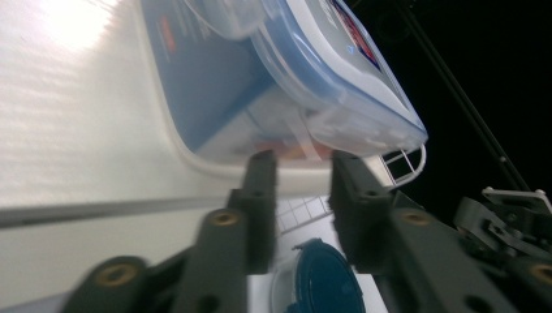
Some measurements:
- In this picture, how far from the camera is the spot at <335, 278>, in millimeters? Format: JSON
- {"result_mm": 388}
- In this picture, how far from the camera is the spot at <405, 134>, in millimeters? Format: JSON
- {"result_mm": 181}
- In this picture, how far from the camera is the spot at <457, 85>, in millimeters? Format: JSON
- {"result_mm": 1124}
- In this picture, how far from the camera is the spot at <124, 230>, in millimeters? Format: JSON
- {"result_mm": 266}
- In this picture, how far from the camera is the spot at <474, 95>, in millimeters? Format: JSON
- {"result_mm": 1091}
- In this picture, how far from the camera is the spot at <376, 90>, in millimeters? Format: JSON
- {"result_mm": 105}
